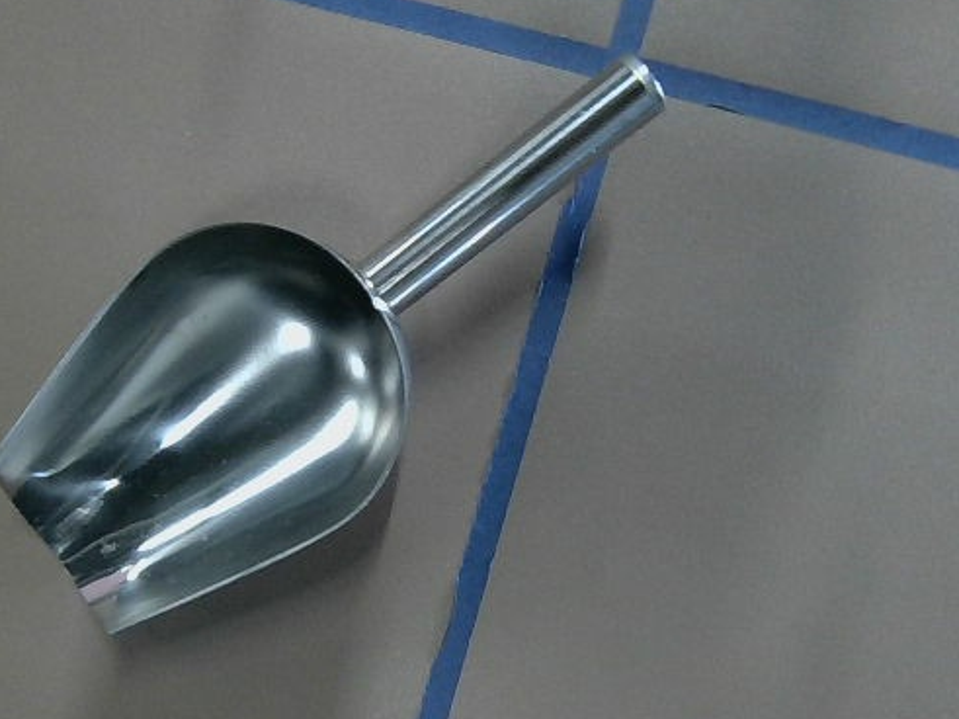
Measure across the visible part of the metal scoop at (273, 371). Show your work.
Physical size ~ 23.1 cm
Edge pixels: (46, 540), (659, 87)
Apparent size = sqrt((659 - 46)**2 + (540 - 87)**2) = 762 px
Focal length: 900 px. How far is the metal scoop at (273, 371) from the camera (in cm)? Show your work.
Depth = focal length * physical size / apparent size = 900 * 23.1 / 762 = 27.3 cm
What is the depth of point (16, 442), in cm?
28.5
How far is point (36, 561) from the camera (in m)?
0.314
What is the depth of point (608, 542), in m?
0.301
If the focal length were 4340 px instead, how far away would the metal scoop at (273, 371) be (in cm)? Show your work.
Depth = focal length * physical size / apparent size = 4340 * 23.1 / 762 = 131.6 cm
